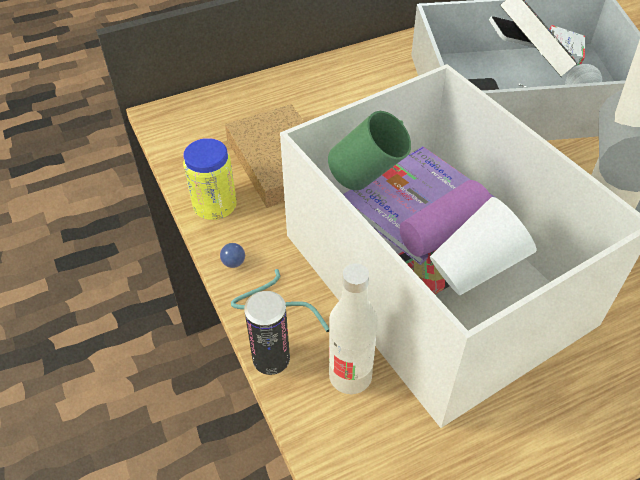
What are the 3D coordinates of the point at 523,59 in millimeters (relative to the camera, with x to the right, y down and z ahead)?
(431, -382, 1416)

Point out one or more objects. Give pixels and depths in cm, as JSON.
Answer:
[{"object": "mug", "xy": [364, 154], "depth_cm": 88.1}]

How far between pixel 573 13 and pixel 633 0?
11.53 inches

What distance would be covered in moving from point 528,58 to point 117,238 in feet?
4.64

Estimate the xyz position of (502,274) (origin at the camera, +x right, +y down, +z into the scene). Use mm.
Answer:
(285, 54, 1044)

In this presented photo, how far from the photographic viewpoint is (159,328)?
197.6 cm

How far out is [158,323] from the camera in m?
1.99

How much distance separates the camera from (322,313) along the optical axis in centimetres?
100.3

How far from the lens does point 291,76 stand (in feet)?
4.56

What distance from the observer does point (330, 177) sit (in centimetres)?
105.4

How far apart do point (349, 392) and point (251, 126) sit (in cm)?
54.3

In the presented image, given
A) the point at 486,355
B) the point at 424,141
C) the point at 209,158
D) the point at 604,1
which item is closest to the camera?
the point at 486,355

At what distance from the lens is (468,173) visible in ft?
3.61

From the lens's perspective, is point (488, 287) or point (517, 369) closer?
point (517, 369)

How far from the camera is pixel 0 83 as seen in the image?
276.2cm

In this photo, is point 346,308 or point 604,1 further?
point 604,1

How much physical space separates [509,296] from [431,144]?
29.8cm

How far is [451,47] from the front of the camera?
4.663 feet
